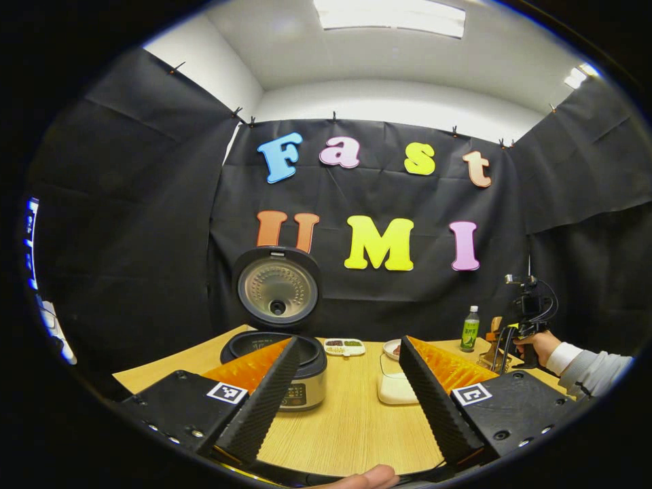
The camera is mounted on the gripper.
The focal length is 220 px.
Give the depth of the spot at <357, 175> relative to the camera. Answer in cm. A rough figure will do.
112 centimeters

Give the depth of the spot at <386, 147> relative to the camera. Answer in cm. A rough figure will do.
113 centimeters

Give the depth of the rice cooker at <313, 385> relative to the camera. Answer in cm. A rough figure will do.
32 centimeters

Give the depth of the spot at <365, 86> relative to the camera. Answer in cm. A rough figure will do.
153 centimeters

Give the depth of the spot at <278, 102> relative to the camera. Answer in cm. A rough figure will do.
161 centimeters

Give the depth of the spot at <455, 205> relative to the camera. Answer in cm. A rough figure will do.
105 centimeters

